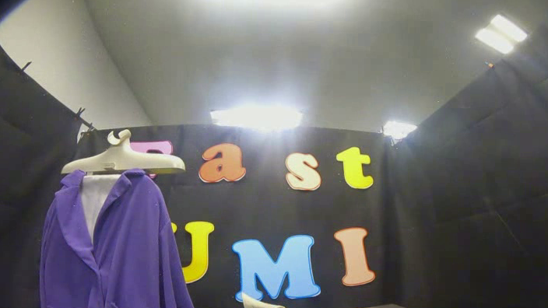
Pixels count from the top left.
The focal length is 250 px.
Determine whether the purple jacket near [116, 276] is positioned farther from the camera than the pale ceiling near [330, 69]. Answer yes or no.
No.
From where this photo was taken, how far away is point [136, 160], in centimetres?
60.4 centimetres.
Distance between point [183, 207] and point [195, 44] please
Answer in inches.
81.4 inches.
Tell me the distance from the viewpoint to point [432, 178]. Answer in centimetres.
93.5 centimetres.
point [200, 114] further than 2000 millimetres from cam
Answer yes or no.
Yes.
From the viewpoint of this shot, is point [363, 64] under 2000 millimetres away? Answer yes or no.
No.
